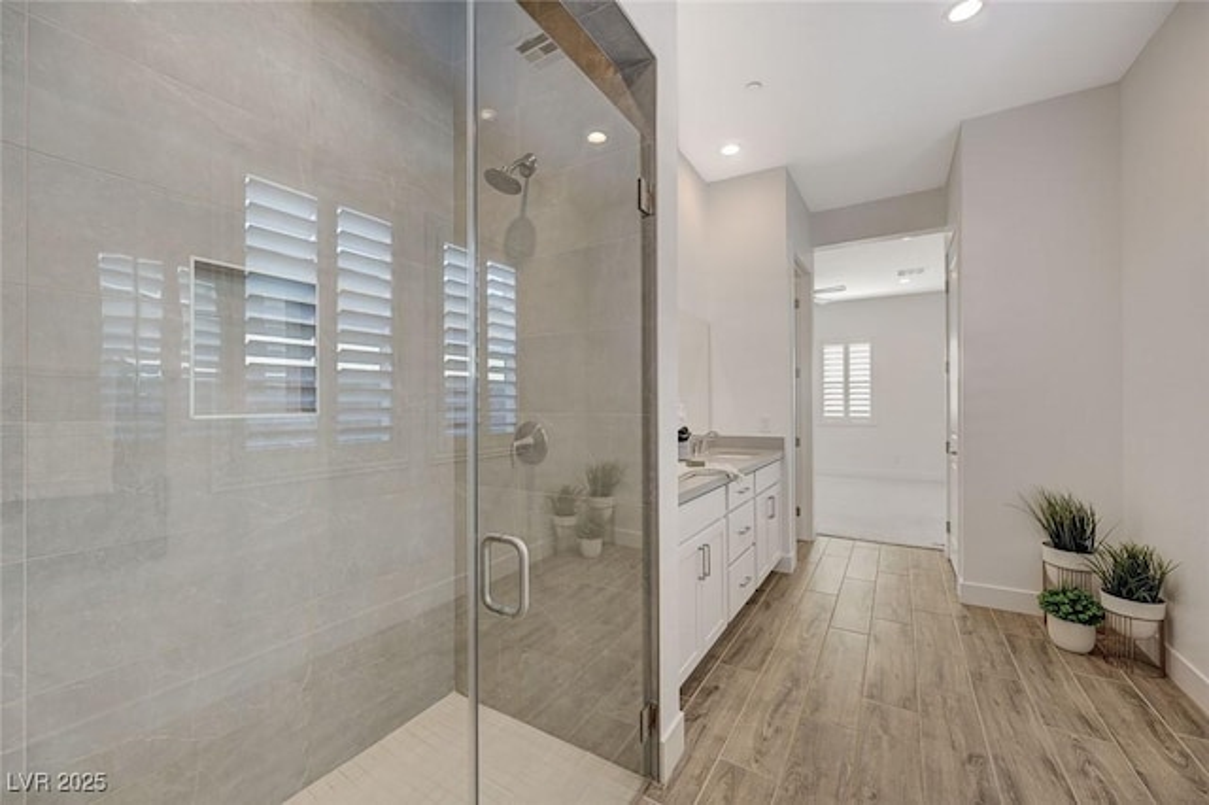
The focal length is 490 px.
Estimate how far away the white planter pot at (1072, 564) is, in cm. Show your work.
Opposite edges: (1042, 570), (1093, 570)
Real size ~ 27.2 cm
Size in pixels = 1093 - 1042 = 51 px
Distance = focal length * real size / size in pixels = 490 * 27.2 / 51 = 261.3 cm
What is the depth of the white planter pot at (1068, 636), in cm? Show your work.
Opposite edges: (1045, 629), (1096, 643)
Real size ~ 26.1 cm
Size in pixels = sqrt((1096 - 1045)**2 + (643 - 629)**2) = 53 px
Distance = focal length * real size / size in pixels = 490 * 26.1 / 53 = 241.3 cm
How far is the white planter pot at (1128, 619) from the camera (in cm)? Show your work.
Opposite edges: (1100, 602), (1166, 613)
Real size ~ 30.4 cm
Size in pixels = sqrt((1166 - 1100)**2 + (613 - 602)**2) = 67 px
Distance = focal length * real size / size in pixels = 490 * 30.4 / 67 = 222.3 cm
